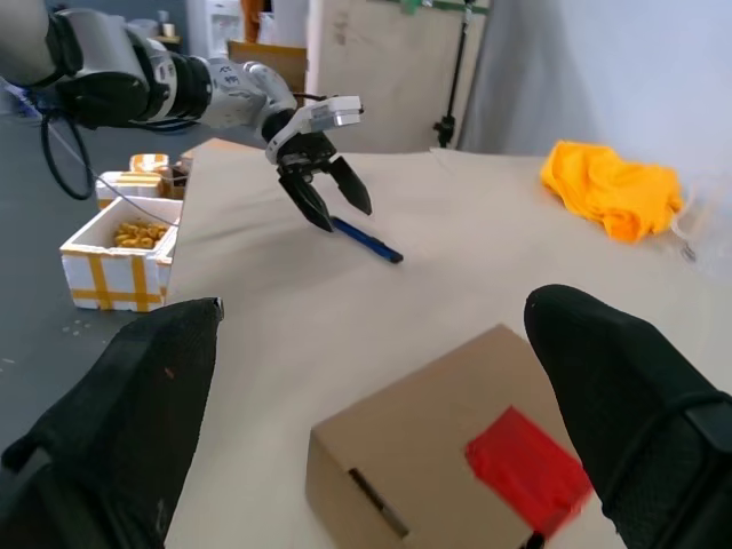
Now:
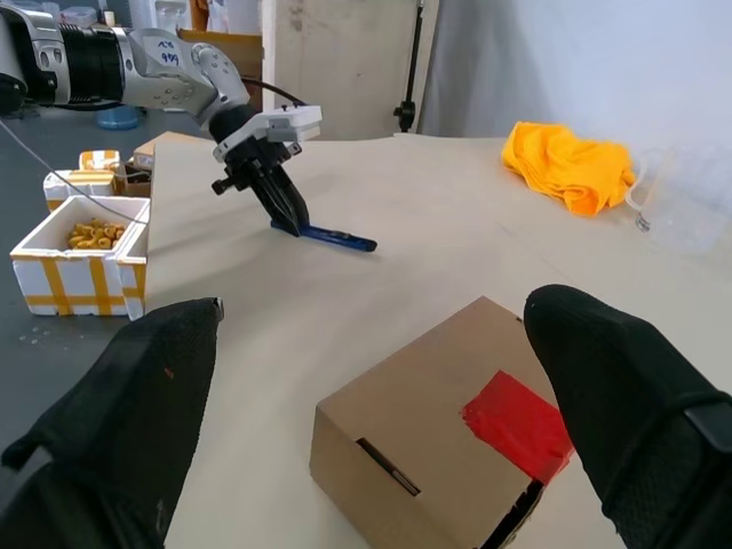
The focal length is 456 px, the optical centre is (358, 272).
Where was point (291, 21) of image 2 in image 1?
[334, 34]
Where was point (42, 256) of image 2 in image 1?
[89, 252]
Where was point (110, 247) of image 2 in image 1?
[151, 247]
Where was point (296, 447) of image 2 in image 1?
[295, 468]
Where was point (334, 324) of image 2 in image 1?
[348, 341]
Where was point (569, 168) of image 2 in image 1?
[610, 191]
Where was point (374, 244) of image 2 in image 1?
[400, 256]
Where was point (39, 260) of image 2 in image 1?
[86, 256]
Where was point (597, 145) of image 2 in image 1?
[643, 169]
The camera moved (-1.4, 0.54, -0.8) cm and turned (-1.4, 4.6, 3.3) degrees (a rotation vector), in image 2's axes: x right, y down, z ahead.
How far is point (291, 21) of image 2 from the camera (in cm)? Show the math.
Match in image 1: (334, 34)
Lens distortion: small
Corrected for the turn = (334, 34) rotated by (1.4, -4.6, -3.3) degrees = (282, 20)
Shift in x = 282 - 291 = -9 px, too small to triangulate
Estimated depth ≈ 100.4 cm
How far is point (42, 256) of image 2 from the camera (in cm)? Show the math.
Match in image 1: (89, 252)
Lens distortion: small
Corrected for the turn = (89, 252) rotated by (1.4, -4.6, -3.3) degrees = (36, 257)
Shift in x = 36 - 42 = -6 px, too small to triangulate
Estimated depth ≈ 130.9 cm
